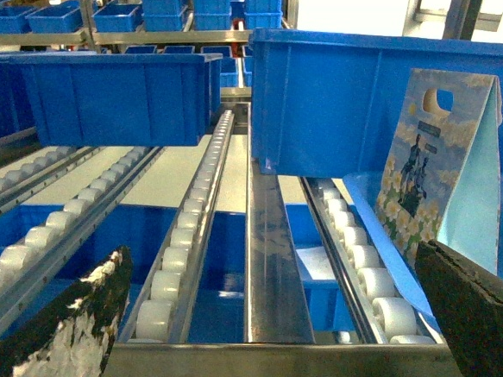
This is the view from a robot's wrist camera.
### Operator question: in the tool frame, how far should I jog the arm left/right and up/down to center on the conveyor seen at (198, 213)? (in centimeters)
Left by 6.7 centimeters; down by 17.3 centimeters

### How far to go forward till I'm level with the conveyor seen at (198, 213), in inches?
10.0 inches

